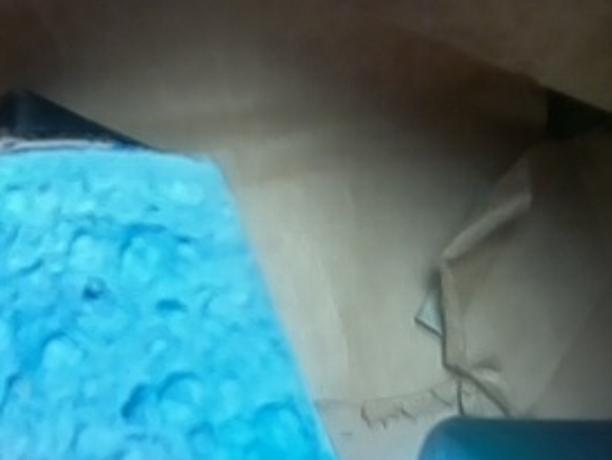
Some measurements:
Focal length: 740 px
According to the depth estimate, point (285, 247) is twenty-one centimetres from the camera.
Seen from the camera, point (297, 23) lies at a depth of twenty-two centimetres.
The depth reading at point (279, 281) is twenty-one centimetres.
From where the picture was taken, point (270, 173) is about twenty-two centimetres away.
